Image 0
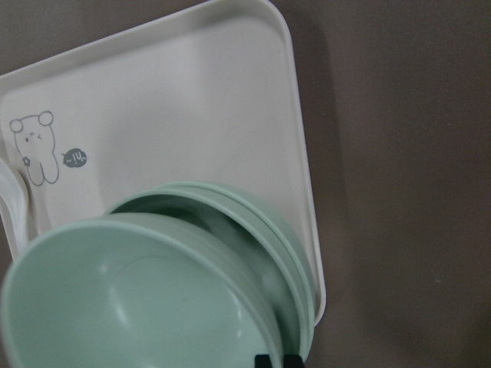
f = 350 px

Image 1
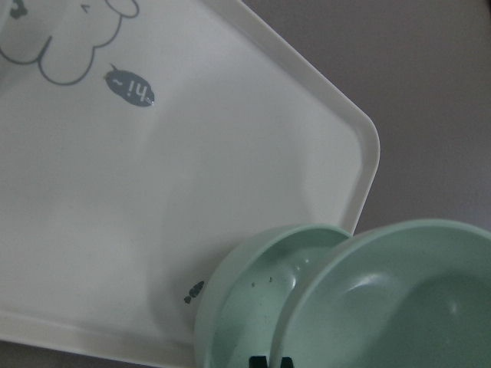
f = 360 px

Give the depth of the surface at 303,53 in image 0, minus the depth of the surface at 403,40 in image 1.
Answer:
-11.7cm
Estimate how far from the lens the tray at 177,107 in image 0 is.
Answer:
25.2cm
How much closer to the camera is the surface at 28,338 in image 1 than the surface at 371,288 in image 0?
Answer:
4.3cm
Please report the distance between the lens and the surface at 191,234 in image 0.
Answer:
17.6cm
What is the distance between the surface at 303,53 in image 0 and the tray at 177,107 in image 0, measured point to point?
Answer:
9.5cm
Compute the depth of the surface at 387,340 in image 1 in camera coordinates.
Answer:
20.6cm
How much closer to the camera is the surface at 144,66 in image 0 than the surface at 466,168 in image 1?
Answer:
15.3cm
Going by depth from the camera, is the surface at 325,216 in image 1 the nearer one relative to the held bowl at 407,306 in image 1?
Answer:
no
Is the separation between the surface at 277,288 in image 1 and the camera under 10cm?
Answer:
no
